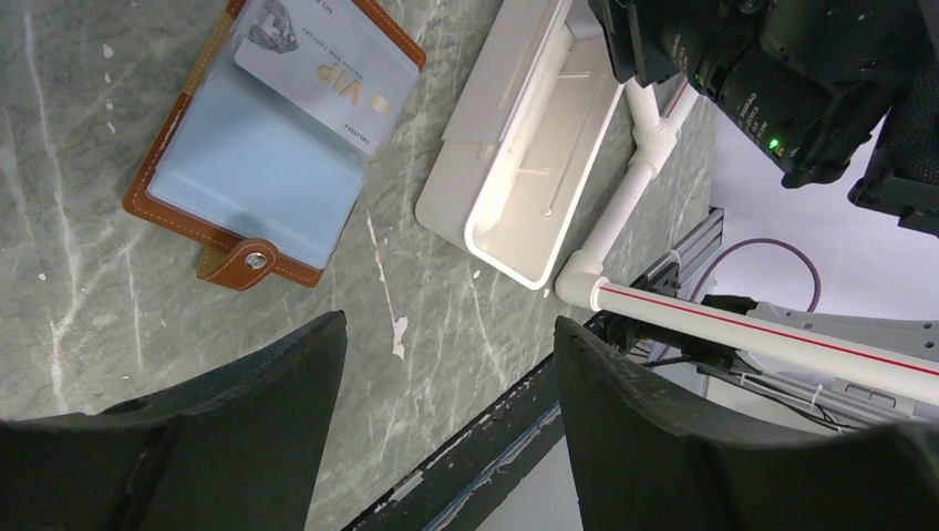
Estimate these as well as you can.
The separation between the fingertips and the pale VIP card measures 16.8 cm.
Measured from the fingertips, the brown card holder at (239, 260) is 12.9 cm away.
